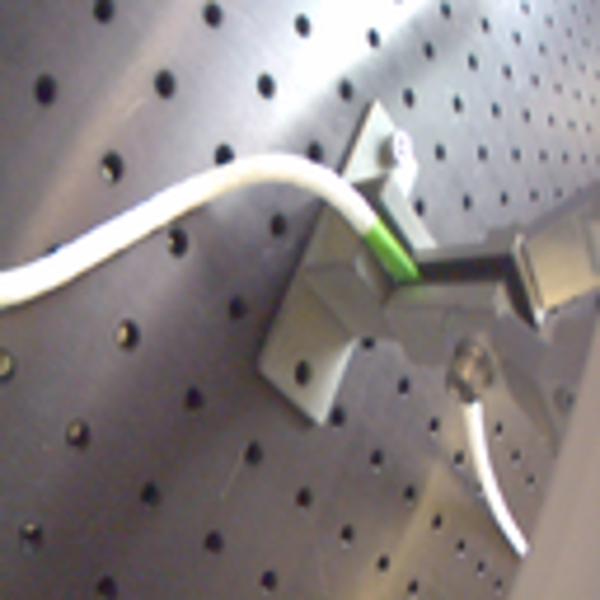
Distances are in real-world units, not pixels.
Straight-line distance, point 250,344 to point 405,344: 1.8 inches.
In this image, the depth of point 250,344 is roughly 5.9 inches.
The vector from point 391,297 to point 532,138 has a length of 6.7 inches.
